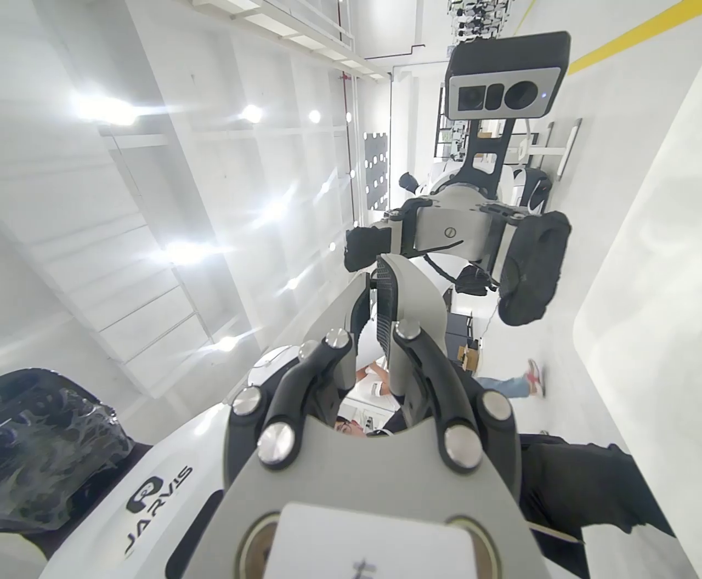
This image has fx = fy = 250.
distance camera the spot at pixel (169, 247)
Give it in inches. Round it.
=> 151 inches
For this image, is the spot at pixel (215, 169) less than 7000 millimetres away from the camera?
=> yes
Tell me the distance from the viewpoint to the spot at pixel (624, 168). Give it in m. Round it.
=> 1.44 metres
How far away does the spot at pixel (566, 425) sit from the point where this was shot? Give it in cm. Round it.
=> 157 centimetres
